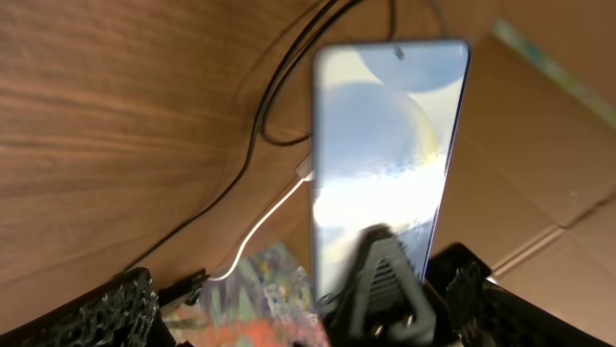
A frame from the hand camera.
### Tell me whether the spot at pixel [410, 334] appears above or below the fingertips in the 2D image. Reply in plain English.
In the 2D image, the spot at pixel [410, 334] is below the fingertips.

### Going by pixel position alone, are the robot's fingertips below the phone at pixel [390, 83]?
Yes.

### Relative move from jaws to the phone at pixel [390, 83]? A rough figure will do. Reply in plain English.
I'd say 4 centimeters to the right, 5 centimeters up and 7 centimeters forward.

